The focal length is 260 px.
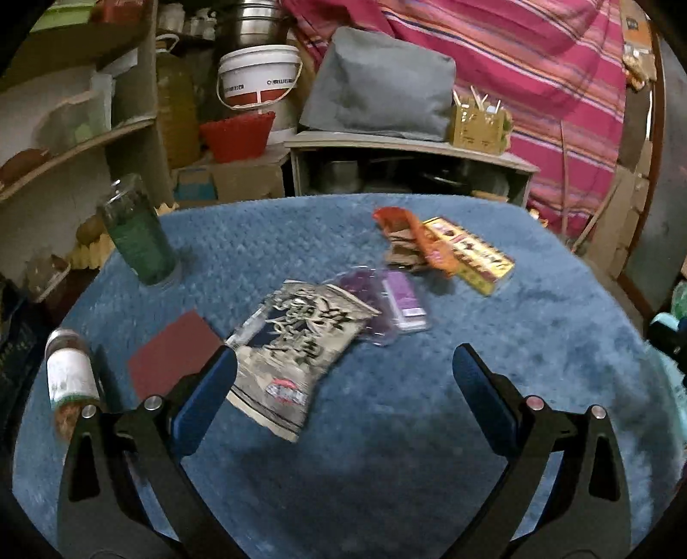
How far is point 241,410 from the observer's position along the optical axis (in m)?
0.150

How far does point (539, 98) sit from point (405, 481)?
55.25 inches

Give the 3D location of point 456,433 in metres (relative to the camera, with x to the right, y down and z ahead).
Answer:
(0.072, 0.102, 0.137)

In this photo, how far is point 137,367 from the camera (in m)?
0.155

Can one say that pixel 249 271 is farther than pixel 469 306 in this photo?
Yes

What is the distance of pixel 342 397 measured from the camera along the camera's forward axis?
6.41 inches

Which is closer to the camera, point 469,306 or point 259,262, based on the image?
point 469,306

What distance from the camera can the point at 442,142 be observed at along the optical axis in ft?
2.266

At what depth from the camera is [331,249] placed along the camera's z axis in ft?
0.963

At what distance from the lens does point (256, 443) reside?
13.4cm

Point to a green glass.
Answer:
(138, 232)

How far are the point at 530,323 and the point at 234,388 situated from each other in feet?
0.844

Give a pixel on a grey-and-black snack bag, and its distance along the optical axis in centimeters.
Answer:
(292,348), 17.0 centimeters

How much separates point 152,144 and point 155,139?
1.8 cm

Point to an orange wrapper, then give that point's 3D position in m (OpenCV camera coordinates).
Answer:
[412,241], at (0.065, -0.031, 0.243)

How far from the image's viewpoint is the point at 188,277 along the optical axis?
0.259m

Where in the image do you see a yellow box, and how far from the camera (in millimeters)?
(470, 254), 258 millimeters

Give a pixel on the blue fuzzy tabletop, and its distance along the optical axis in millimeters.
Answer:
(387, 430), 143 millimeters

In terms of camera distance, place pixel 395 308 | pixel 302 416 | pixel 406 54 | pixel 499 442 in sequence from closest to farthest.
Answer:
pixel 499 442 < pixel 302 416 < pixel 395 308 < pixel 406 54

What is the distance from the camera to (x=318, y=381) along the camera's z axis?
0.566 ft

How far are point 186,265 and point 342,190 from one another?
0.635 metres

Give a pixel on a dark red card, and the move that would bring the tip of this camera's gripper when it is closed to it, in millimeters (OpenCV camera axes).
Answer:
[172, 353], offset (-132, 26, 38)

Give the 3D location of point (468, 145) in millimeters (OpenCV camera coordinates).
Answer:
(362, -370, 644)
